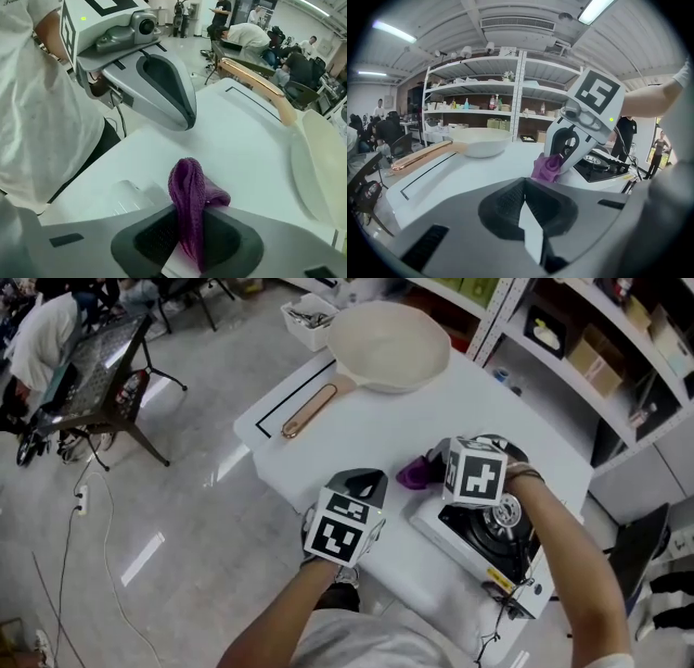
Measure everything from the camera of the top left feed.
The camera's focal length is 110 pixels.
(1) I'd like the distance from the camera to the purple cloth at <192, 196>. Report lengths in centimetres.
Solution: 8.8 centimetres.
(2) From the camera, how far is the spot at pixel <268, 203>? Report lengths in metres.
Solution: 0.154 metres.
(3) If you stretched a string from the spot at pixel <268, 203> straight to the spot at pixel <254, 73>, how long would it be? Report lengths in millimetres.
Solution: 259 millimetres.
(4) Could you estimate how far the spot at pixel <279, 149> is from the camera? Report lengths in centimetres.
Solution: 21.4 centimetres.
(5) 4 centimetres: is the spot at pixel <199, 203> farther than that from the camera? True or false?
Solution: True.
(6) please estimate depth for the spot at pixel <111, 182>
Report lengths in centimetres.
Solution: 18.6 centimetres.
